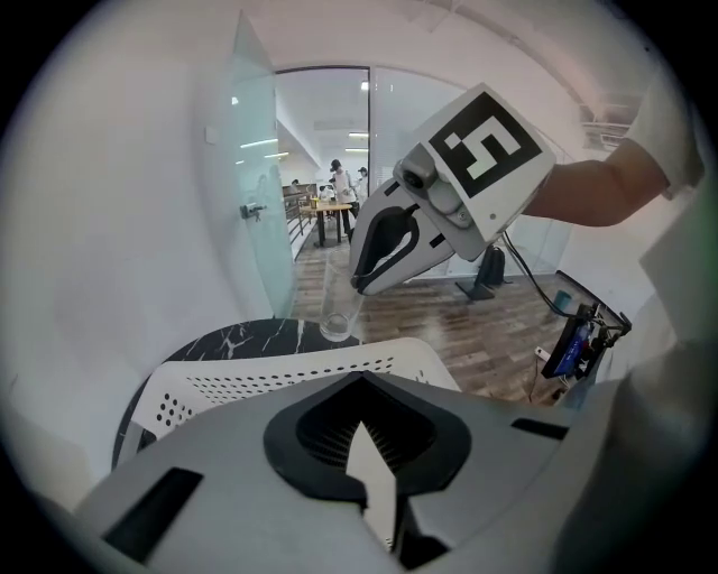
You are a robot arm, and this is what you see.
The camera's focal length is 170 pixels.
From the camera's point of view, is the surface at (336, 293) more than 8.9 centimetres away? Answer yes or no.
Yes
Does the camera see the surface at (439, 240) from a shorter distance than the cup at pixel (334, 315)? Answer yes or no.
Yes
